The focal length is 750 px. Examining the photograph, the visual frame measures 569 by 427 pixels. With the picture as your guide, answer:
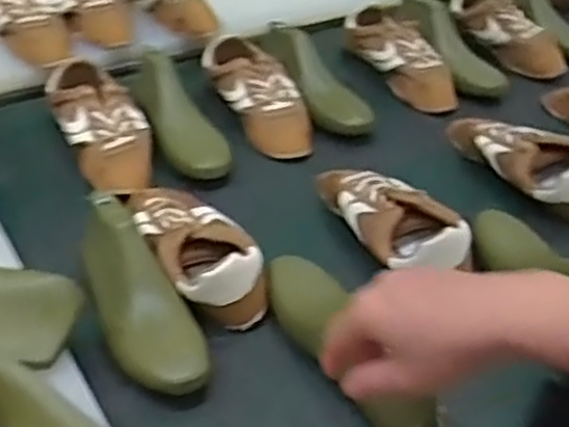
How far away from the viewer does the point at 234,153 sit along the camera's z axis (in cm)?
103.2

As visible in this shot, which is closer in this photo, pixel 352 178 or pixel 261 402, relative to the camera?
pixel 261 402

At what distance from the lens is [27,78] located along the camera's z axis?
1058mm

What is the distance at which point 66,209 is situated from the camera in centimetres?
93.6

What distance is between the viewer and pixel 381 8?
128.5cm

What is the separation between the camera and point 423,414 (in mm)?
641

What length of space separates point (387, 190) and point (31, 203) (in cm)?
44.0

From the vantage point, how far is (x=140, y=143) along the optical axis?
3.150 ft

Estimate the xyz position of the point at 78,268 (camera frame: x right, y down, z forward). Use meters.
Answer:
(-0.231, 0.062, 0.843)

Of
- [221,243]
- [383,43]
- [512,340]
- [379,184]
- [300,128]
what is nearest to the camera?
[512,340]

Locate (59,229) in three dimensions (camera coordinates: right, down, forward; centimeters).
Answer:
(-27.0, 2.0, 90.8)

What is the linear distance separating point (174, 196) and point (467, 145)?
0.406 metres

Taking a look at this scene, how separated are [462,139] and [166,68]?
0.408 metres

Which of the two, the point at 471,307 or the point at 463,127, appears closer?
the point at 471,307

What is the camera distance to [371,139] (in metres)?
1.085

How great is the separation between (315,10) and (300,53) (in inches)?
18.97

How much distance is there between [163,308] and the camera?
0.737m

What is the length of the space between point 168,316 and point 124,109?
367 mm

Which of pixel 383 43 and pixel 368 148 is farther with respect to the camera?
pixel 383 43

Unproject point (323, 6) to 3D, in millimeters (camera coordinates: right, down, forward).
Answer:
(78, -412, 1572)

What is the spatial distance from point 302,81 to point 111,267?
48.5cm

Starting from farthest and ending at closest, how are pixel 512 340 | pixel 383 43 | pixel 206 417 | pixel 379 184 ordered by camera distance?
pixel 383 43 > pixel 379 184 > pixel 206 417 > pixel 512 340

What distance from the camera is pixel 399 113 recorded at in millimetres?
1143
